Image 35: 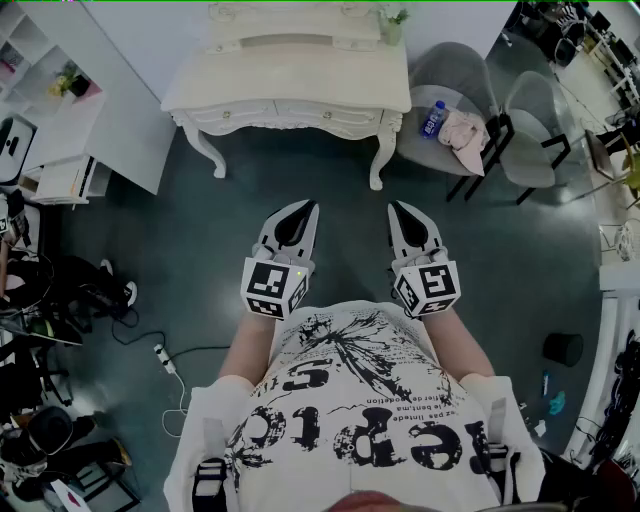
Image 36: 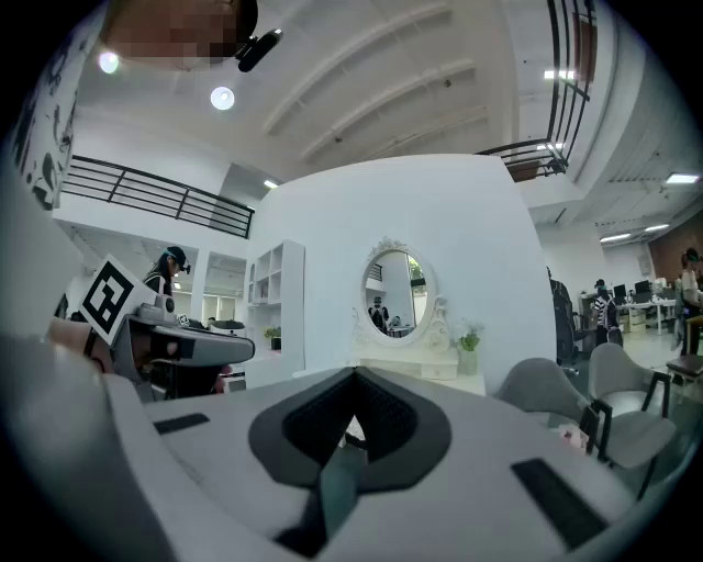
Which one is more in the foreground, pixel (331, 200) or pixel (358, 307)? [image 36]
pixel (358, 307)
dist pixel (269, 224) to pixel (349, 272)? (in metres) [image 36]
1.91
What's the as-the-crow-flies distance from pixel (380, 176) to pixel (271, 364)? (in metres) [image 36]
1.82
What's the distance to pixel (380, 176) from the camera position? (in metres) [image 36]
1.22
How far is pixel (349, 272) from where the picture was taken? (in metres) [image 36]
1.26
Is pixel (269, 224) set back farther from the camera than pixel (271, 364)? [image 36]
Yes.
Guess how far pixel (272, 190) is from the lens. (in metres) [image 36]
2.61
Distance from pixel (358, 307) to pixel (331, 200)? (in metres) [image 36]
1.10
